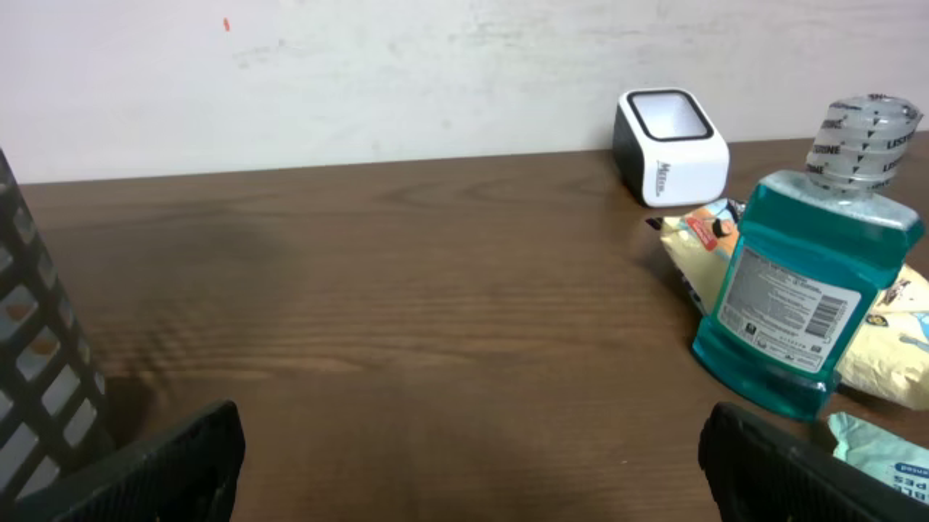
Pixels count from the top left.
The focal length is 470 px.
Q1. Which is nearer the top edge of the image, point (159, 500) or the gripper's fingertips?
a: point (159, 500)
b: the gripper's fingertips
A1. b: the gripper's fingertips

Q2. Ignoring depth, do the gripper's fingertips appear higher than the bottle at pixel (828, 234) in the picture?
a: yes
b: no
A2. b: no

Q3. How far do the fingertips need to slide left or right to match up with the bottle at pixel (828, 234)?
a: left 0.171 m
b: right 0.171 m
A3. b: right 0.171 m

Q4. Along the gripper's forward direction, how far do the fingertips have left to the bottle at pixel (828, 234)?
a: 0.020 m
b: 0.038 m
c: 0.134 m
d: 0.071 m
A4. c: 0.134 m

